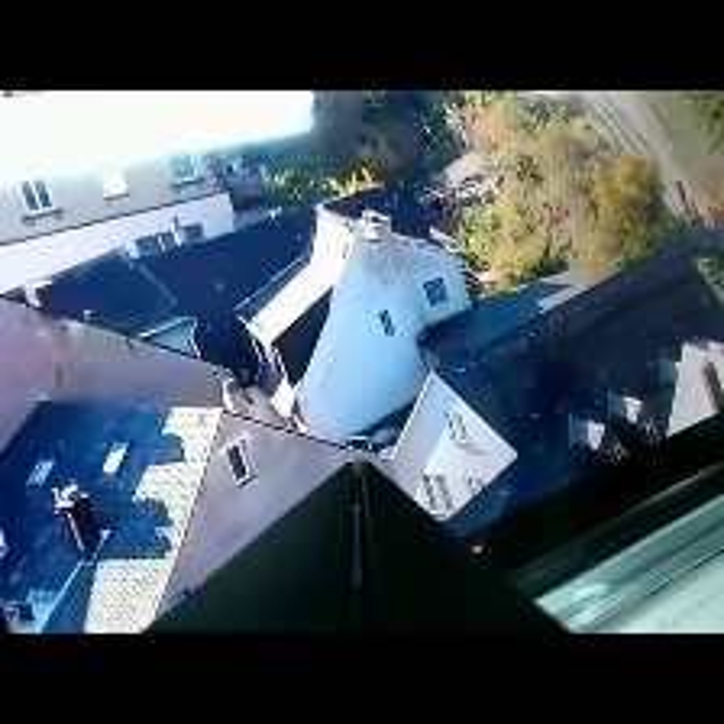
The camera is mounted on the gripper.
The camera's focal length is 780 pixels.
What's the z-distance of the surface at (386, 405) from the camera? Give it in cm. Roughly is fine. Spell it out.

Forty-five centimetres.

Roughly how far is the surface at (657, 289) from the surface at (386, 405) in the actual scene? Give it in cm. Roughly is fine. Spell it out.

Twenty-four centimetres.

Tell me how far into the scene the surface at (660, 602) sits, measured from the camera. Give it in cm. Roughly is fine. Spell it out.

Fifty-four centimetres.

Does the surface at (657, 289) appear deeper in the image than the surface at (428, 292)?

Yes.

Relative to the camera, is the surface at (421, 292) farther off than the surface at (66, 286)?

Yes.

what is distance of the surface at (509, 140) to the camera
Give it in cm. Roughly is fine. Spell it out.

Fifty-one centimetres.

